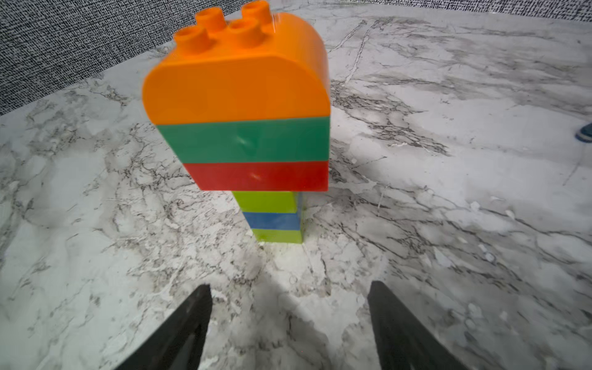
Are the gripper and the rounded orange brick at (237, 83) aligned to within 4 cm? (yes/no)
no
